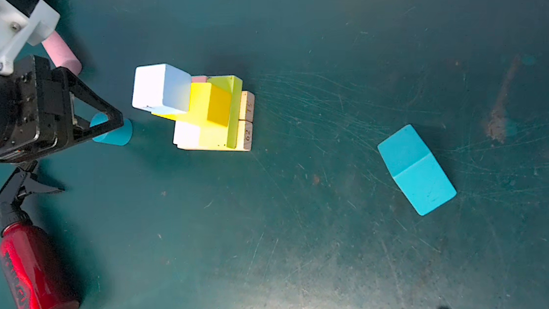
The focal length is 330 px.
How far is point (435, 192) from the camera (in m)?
0.231
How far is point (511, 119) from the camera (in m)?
0.227
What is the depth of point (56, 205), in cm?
40.8
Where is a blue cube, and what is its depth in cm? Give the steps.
Location: (415, 169)
Endpoints: (397, 183), (434, 158)
Span in pixels = sqrt((434 - 397)^2 + (183 - 158)^2) = 45 px
True span: about 2.8 cm
Depth = focal length * true span / span in pixels = 330 * 2.8 / 45 = 20.5 cm
